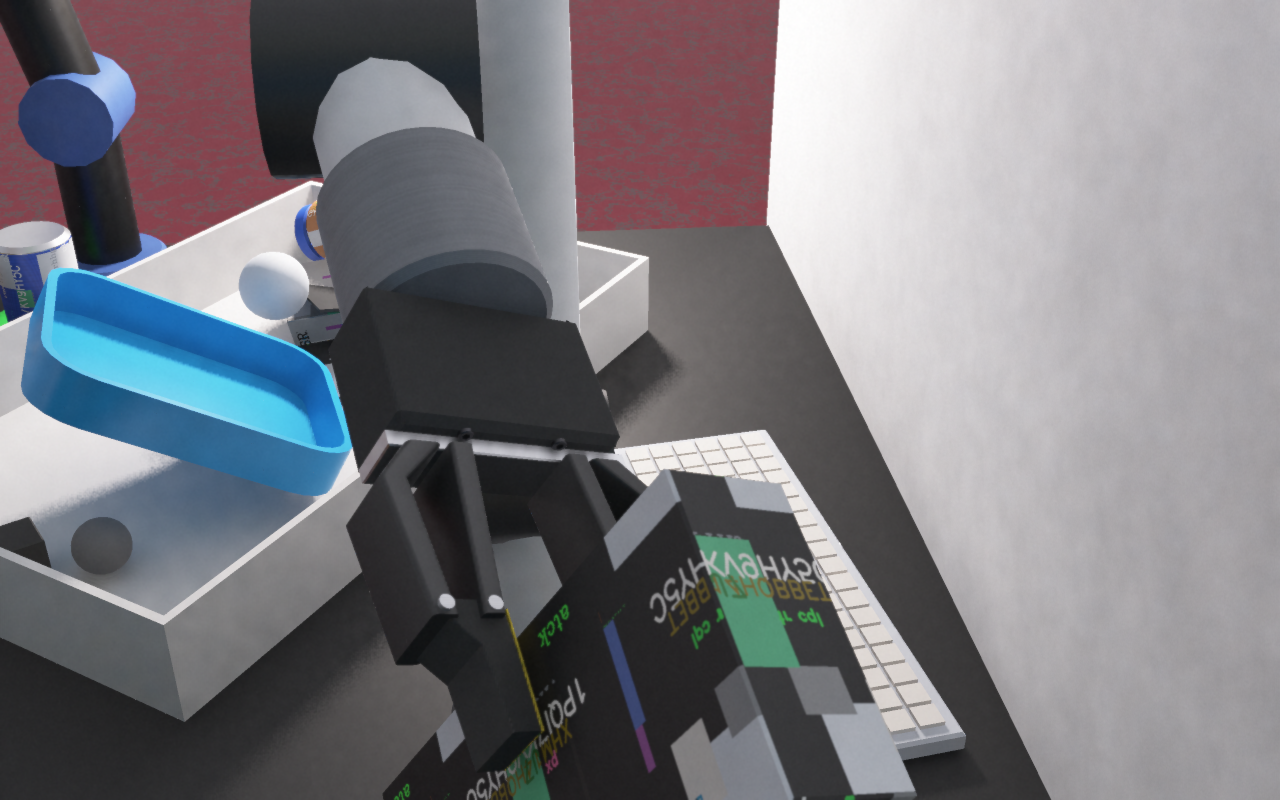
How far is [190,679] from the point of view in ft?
2.633

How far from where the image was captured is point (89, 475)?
1.035m

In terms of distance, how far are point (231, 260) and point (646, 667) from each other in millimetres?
1087

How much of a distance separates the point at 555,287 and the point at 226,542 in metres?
0.441

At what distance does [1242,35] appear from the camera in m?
0.530

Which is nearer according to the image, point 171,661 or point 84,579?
point 171,661

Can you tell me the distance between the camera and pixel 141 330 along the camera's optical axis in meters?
1.049

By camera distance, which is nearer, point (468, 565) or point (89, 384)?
point (468, 565)

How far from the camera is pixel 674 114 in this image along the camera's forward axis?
13.199ft

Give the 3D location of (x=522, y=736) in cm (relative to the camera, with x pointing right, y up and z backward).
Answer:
(-3.0, -8.7, -34.5)

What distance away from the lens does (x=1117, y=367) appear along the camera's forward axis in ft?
2.139

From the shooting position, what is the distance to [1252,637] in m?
0.542

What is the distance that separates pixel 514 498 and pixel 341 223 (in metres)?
0.234

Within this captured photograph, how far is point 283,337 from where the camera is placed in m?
1.240

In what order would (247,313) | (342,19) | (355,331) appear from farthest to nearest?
(247,313), (342,19), (355,331)

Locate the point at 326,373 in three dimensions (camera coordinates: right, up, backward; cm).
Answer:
(-25.4, 2.1, -108.0)

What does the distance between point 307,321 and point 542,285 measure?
2.533 ft
